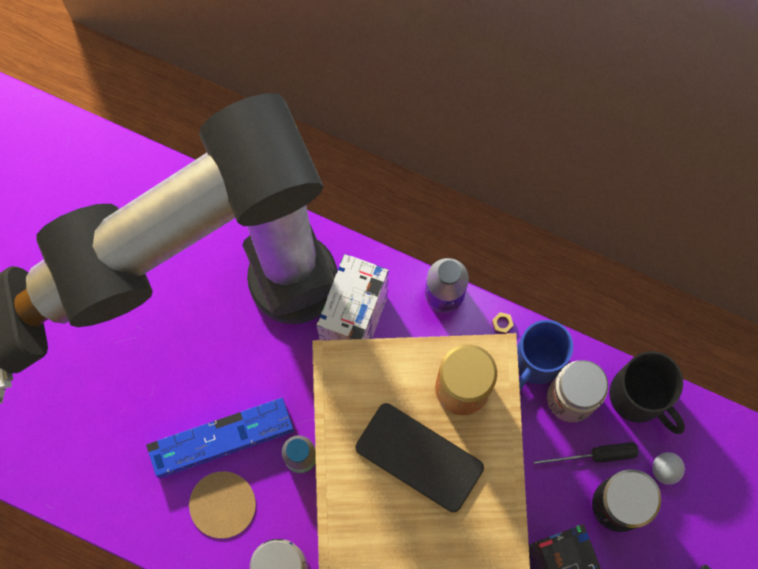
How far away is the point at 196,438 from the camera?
1978 mm

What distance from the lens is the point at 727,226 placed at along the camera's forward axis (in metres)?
2.413

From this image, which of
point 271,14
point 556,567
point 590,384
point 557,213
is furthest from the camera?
point 557,213

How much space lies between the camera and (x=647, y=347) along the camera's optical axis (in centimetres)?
283.1

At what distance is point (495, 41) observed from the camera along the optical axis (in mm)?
2126

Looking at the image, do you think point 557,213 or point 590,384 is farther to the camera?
point 557,213

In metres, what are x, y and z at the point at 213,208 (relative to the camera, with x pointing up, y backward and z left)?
(0.077, -1.505, 0.168)

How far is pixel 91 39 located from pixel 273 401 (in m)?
1.247

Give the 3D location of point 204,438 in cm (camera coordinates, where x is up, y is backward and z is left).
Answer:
(-20.6, -197.8, 23.3)

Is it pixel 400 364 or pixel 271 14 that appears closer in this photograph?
pixel 400 364

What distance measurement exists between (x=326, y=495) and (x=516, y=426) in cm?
24.2

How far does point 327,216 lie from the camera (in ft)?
9.468

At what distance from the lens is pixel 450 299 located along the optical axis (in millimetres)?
1968

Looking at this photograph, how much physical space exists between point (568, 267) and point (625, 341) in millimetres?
180

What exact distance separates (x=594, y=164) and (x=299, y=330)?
64.6 cm

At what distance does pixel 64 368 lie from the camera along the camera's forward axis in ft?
6.679

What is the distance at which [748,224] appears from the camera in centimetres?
236.0
